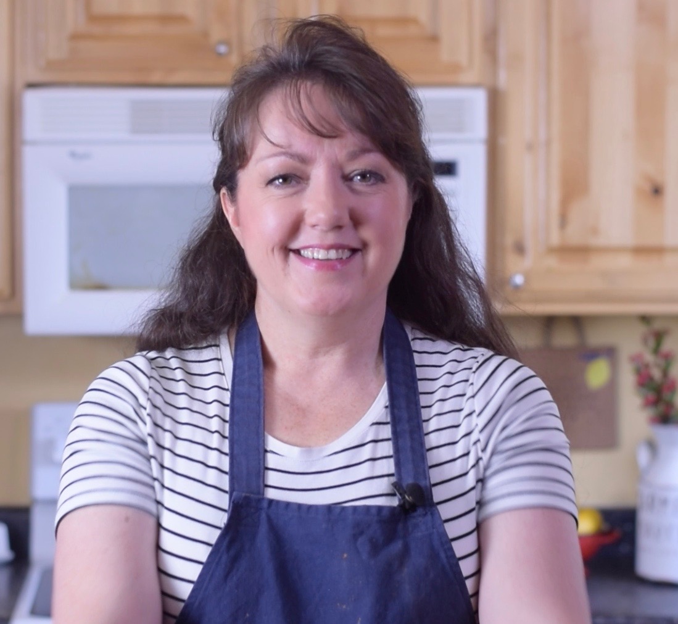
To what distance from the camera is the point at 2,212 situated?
80.1 inches

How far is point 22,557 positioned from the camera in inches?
93.4

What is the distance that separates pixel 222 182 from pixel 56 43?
3.33 feet

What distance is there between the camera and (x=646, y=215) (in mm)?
2070

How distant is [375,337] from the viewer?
117 centimetres

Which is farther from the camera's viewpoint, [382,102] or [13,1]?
[13,1]

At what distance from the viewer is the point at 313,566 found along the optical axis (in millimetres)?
1038

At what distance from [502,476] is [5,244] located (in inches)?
52.9

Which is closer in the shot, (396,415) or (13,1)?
(396,415)

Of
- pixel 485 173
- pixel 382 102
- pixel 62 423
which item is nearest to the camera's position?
pixel 382 102

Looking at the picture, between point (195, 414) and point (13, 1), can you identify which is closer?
point (195, 414)

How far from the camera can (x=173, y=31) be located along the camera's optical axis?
6.59 feet

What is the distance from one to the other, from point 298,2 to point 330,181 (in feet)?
3.61

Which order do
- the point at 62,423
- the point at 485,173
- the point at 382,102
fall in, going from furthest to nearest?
1. the point at 62,423
2. the point at 485,173
3. the point at 382,102

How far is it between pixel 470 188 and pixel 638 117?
398 mm

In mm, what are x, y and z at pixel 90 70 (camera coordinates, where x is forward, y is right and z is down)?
(2002, -499, -486)

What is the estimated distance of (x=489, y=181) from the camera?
6.82 ft

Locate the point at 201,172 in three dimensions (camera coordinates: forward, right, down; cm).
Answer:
(196, -27, -27)

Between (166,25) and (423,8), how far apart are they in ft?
1.71

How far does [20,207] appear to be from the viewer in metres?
2.04

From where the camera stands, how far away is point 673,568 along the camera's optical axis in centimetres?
217

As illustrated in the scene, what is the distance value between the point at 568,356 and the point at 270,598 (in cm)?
159

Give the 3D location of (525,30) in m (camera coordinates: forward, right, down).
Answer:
(2.05, 0.38, -0.58)
